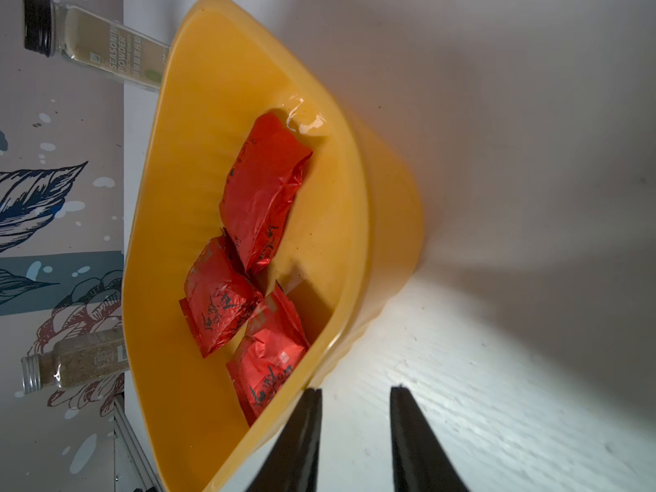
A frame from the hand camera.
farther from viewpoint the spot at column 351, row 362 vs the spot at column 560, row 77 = The spot at column 351, row 362.
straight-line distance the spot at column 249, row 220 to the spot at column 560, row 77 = 16.0 centimetres.
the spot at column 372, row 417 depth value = 15.4 centimetres.
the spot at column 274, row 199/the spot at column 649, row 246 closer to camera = The spot at column 649, row 246.
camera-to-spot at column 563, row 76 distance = 8.8 centimetres.
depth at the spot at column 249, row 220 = 17.5 centimetres.
